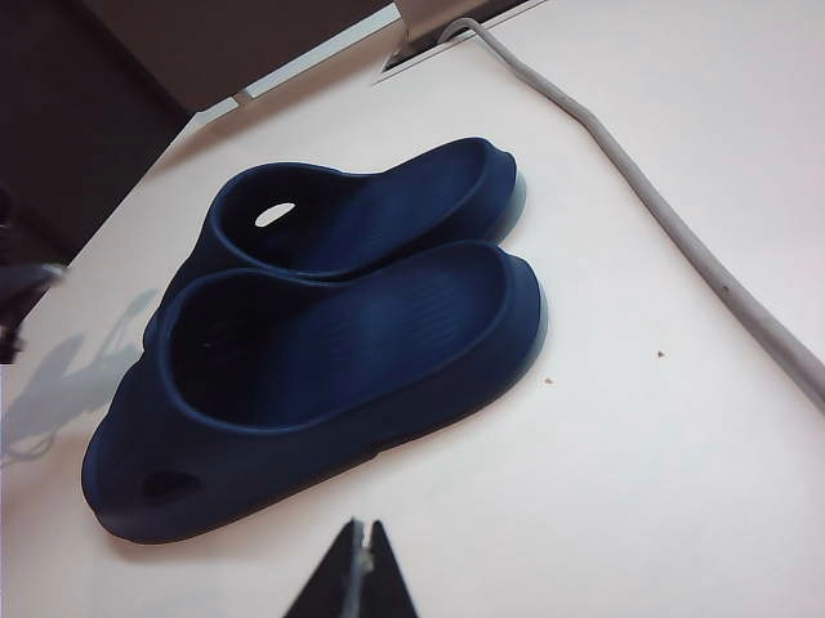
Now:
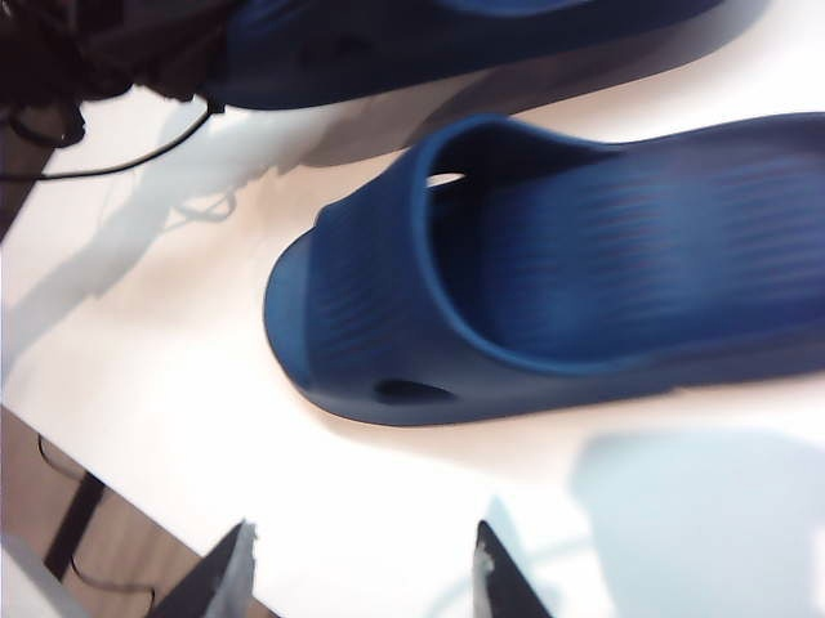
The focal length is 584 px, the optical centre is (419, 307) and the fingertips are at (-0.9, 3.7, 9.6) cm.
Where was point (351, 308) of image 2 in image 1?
[126, 432]
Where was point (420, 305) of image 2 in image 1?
[157, 394]
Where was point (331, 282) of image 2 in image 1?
[117, 424]
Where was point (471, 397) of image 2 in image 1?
[210, 478]
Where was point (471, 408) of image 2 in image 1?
[218, 496]
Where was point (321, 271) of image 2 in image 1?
[114, 421]
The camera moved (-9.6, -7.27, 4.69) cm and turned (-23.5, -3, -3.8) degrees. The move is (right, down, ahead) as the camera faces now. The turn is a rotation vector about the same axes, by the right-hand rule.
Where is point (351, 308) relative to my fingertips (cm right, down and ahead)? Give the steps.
In image 1: (126, 432)
Lens distortion: small
Corrected for the turn = (126, 432) rotated by (23.5, 3, 3.8) degrees = (163, 171)
Parallax in x = 163 - 351 = -188 px
Pixels from centre = 163 - 419 = -256 px
Depth = (focal length * move right - pixels from centre * move ahead) / parallax = (584 * (-9.6) - (-256) * 4.69) / (-188) = (-5606.4 - (-1200.64)) / (-188) = -4405.76 / (-188) = 23.4 cm
Right of the camera = (x - centre x) * depth / focal length = (351 - 419) * 23.4 / 584 = -2.7 cm
Down from the camera = (y - centre y) * depth / focal length = (308 - 307) * 23.4 / 584 = 0.0 cm
Offset = (right, down, depth) - fingertips = (-2.7, 0.0, 23.4) - (-0.9, 3.7, 9.6) = (-1.8, -3.7, 13.8) cm
Between the fingers? no
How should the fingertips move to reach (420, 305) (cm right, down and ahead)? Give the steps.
In image 1: (157, 394)
Lens distortion: small
Corrected for the turn = (157, 394) rotated by (23.5, 3, 3.8) degrees = (189, 134)
Parallax in x = 189 - 420 = -231 px
Pixels from centre = 189 - 419 = -230 px
Depth = (focal length * move right - pixels from centre * move ahead) / parallax = (584 * (-9.6) - (-230) * 4.69) / (-231) = (-5606.4 - (-1078.7)) / (-231) = -4527.7 / (-231) = 19.6 cm
Right of the camera = (x - centre x) * depth / focal length = (420 - 419) * 19.6 / 584 = 0.0 cm
Down from the camera = (y - centre y) * depth / focal length = (305 - 307) * 19.6 / 584 = -0.1 cm
Offset = (right, down, depth) - fingertips = (0.0, -0.1, 19.6) - (-0.9, 3.7, 9.6) = (0.9, -3.8, 10.0) cm
Between the fingers? no
